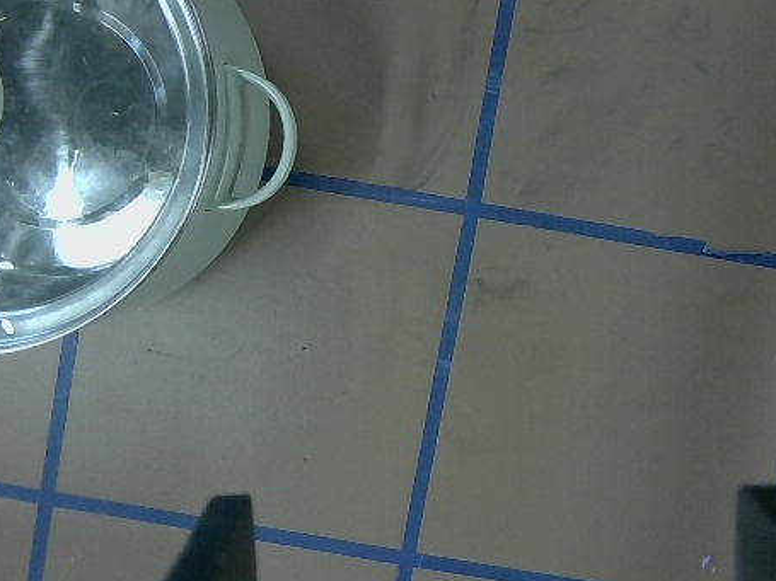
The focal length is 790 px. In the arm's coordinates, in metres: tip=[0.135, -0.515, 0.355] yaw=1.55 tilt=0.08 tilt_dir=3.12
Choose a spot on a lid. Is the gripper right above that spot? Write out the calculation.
Lid: pixel (69, 145)
Spot straight below the gripper: (451, 297)
Error right in the picture ≈ -0.187 m
Error up in the picture ≈ 0.093 m
Picture right, in the arm's axes = (cos(yaw), sin(yaw)) = (cos(1.55), sin(1.55)) = (0.021, 1.000)
Picture up, in the arm's axes = (-sin(yaw), cos(yaw)) = (-1.000, 0.021)
Move = error right × picture right + error up × picture up = -0.187 × (0.021, 1.000) + 0.093 × (-1.000, 0.021) = (-0.097, -0.185) m
Target = tip + move = (0.135, -0.515) + (-0.097, -0.185) = (0.038, -0.700) m
Length of the move = √((-0.097)² + (-0.185)²) = 0.209 m
Lined up (within 0.02 m)? 0.209 ≥ 0.02, so no
